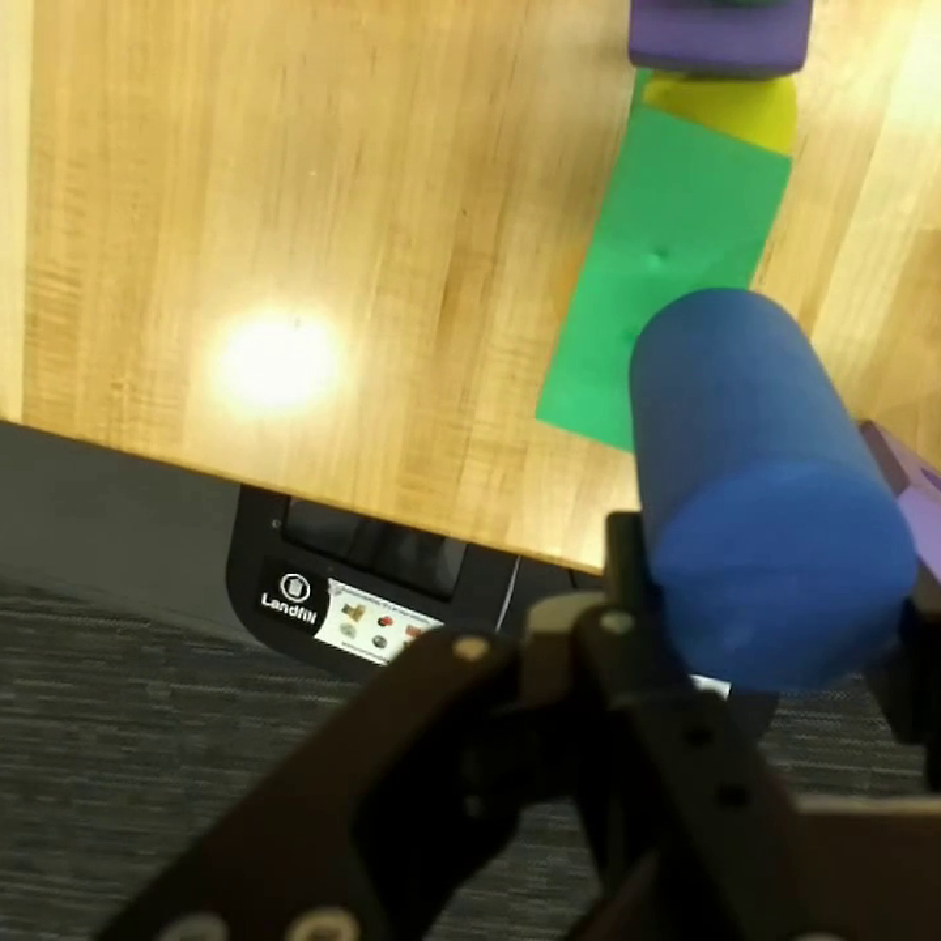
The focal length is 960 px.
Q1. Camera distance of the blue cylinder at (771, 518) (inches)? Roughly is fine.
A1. about 5 inches

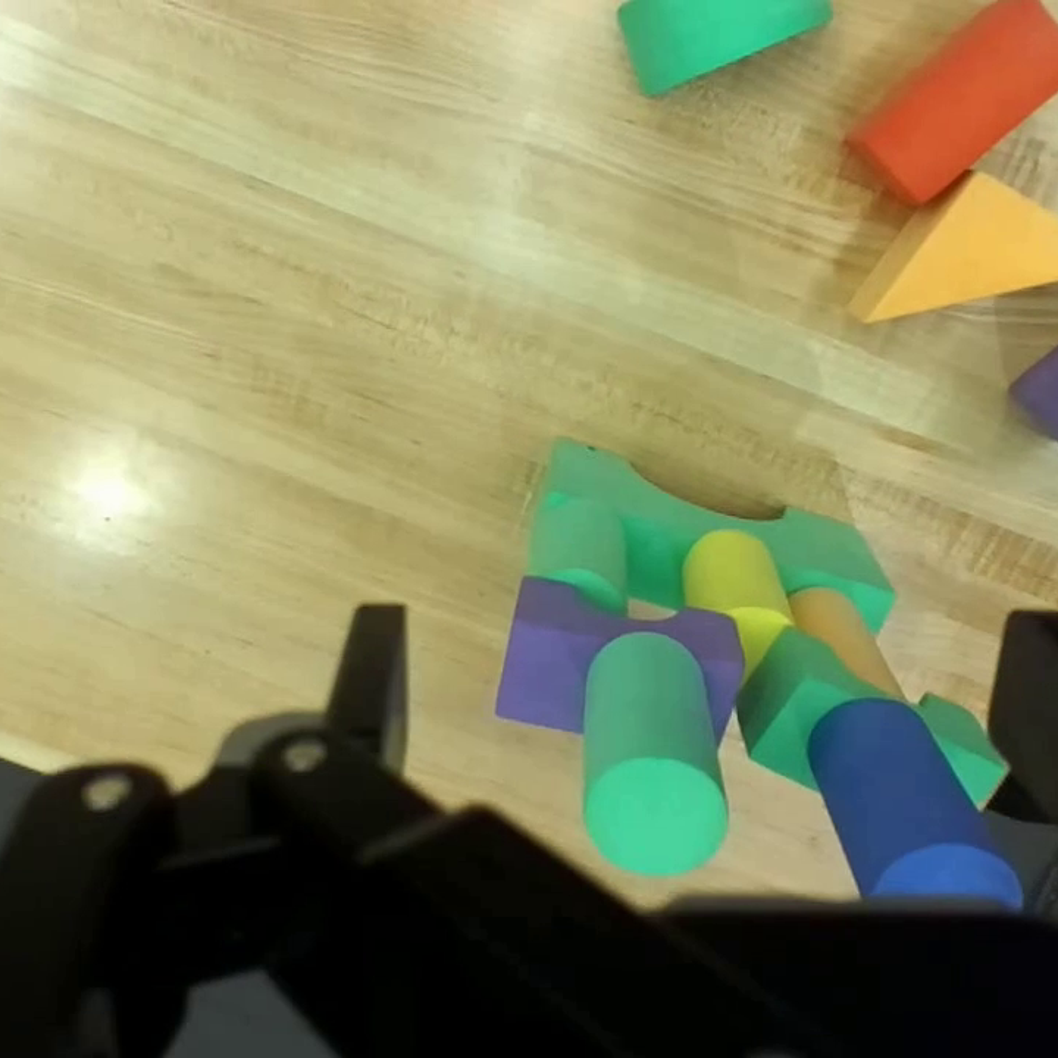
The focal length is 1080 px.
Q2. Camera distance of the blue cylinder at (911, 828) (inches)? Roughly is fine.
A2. about 11 inches

